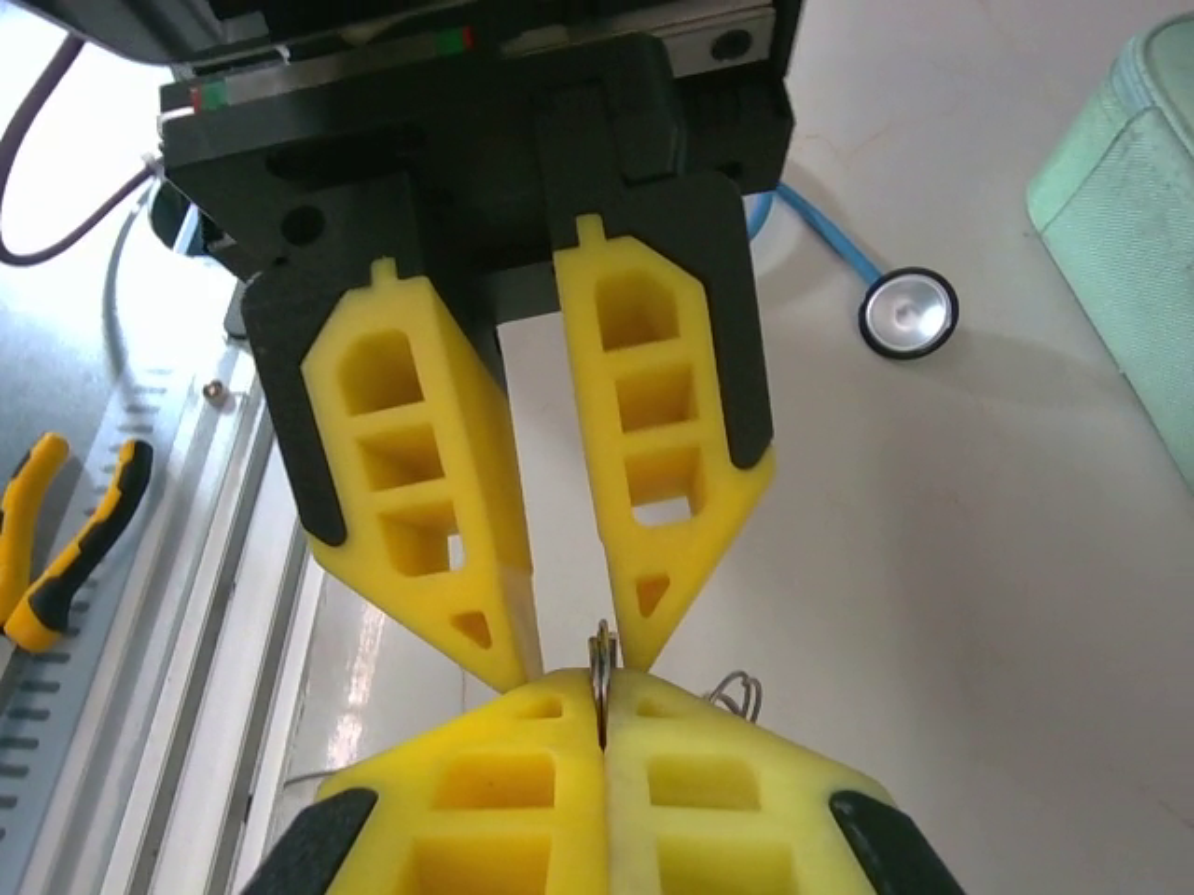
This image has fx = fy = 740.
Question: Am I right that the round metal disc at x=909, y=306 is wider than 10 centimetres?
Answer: no

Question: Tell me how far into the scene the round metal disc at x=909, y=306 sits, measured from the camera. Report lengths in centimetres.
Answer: Estimated at 35.7 centimetres.

